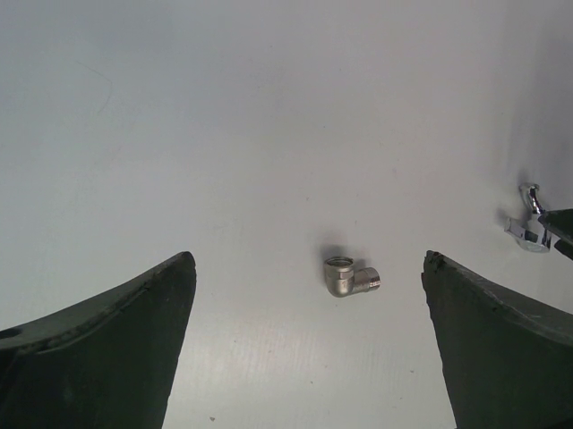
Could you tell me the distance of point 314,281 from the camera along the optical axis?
315 mm

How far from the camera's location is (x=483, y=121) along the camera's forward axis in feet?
1.259

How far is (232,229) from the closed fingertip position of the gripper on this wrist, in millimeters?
143

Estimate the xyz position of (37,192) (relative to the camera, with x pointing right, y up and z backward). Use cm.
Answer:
(-14.6, 1.3, -23.4)

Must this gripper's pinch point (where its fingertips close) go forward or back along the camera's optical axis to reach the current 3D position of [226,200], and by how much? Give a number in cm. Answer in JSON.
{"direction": "forward", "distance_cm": 13.1}

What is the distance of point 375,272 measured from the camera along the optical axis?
0.320 meters

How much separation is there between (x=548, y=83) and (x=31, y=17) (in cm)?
49.3

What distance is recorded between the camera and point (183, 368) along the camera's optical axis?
276 millimetres

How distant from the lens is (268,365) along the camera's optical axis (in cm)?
30.3

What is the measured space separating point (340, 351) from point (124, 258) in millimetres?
192

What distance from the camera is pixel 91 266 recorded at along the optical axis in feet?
0.814

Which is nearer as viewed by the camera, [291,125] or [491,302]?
[491,302]

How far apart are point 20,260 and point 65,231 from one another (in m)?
0.028

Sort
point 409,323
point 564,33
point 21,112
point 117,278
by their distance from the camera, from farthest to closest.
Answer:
1. point 564,33
2. point 409,323
3. point 117,278
4. point 21,112

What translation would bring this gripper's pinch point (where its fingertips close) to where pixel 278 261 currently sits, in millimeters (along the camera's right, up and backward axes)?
(-14, -18, -152)

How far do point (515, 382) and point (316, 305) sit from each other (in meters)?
0.243

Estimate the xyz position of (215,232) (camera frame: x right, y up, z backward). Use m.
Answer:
(-0.050, -0.013, -0.279)

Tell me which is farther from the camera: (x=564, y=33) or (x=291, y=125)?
(x=564, y=33)

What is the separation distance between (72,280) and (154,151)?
0.094 metres

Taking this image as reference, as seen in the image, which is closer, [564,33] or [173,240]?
[173,240]

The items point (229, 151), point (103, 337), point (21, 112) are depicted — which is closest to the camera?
point (103, 337)

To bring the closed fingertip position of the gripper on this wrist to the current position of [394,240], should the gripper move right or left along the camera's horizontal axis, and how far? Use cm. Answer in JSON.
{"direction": "right", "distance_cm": 9.0}

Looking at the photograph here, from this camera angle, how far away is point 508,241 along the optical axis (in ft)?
1.360

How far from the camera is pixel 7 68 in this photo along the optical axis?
0.737ft

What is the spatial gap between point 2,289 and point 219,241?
0.420ft

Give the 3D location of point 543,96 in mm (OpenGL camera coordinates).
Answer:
(296, 137, -422)

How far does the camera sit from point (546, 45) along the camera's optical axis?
1.376 ft
